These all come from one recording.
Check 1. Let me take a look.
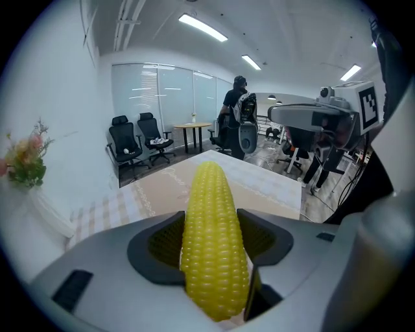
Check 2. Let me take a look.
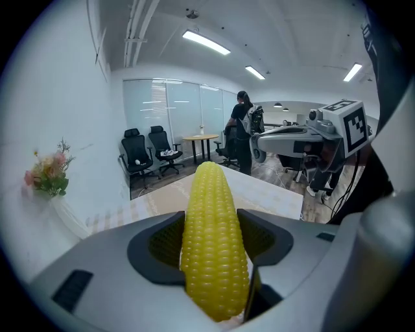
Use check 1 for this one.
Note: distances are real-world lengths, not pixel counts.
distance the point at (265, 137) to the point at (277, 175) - 4.5m
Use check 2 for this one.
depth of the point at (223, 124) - 3.6m
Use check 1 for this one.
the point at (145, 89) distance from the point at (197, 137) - 2.0m
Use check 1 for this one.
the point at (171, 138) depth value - 2.7m
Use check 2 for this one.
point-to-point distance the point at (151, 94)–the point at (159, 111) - 0.4m
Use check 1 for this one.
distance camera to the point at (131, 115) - 1.7m
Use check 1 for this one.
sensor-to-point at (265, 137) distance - 4.1m
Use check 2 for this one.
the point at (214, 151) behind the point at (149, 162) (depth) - 1.7m
